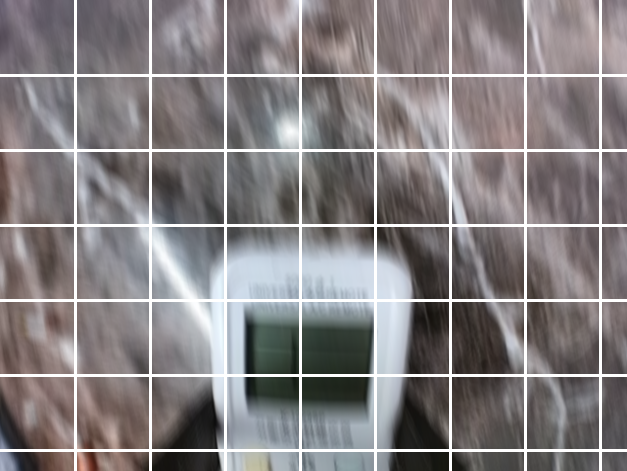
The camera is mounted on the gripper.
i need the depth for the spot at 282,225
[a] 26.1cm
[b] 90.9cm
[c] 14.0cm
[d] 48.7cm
c
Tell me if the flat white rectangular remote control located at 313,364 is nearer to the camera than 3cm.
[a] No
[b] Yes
a
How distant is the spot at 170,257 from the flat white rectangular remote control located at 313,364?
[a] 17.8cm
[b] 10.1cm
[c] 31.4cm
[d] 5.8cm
b
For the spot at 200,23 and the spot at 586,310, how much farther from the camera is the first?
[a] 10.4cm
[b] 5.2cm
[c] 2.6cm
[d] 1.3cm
b
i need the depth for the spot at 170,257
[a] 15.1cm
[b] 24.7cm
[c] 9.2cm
a
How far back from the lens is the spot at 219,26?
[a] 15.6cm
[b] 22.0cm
a
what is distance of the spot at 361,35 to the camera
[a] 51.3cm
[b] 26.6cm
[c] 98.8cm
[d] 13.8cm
d
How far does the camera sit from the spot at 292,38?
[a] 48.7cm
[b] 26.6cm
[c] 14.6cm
c
